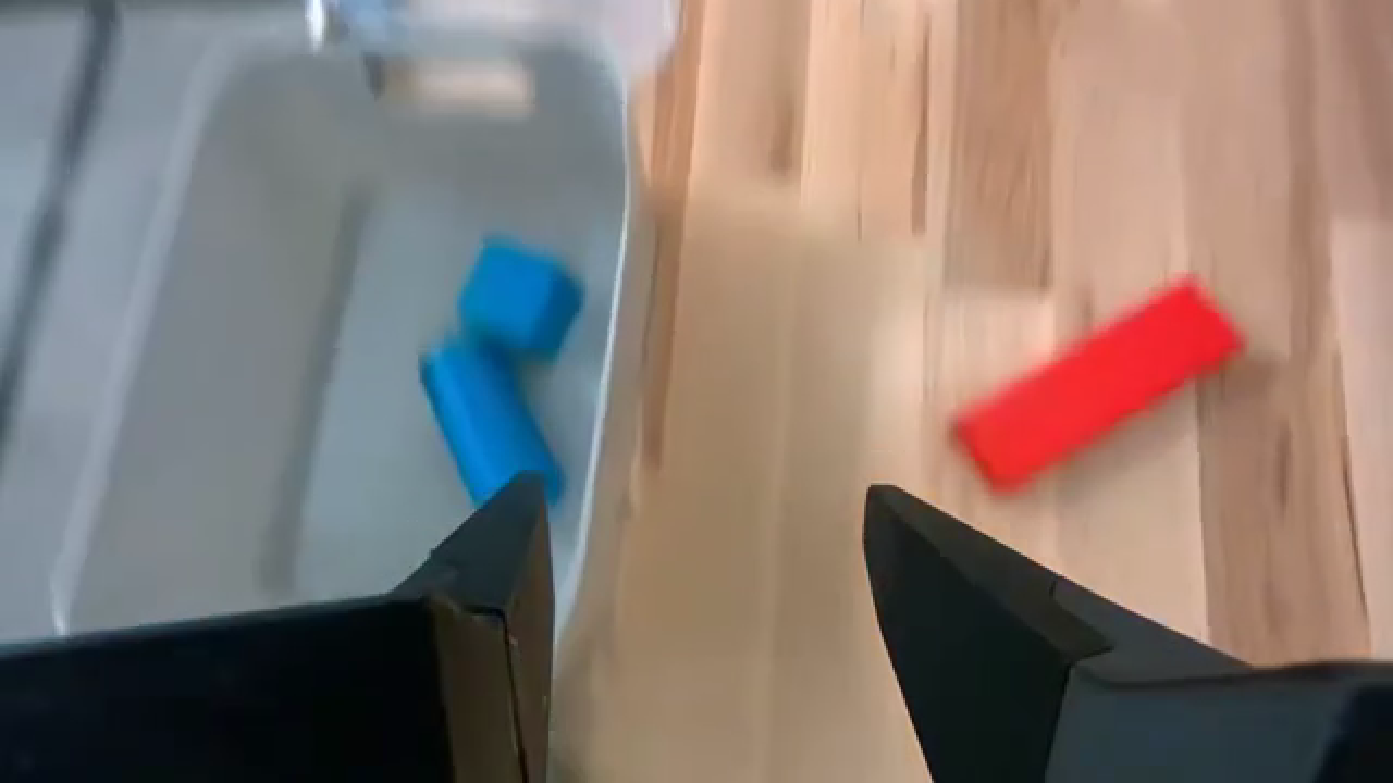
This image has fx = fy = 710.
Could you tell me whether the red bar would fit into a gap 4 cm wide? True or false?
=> True.
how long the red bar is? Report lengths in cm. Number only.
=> 9.2
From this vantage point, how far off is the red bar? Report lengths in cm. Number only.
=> 22.3
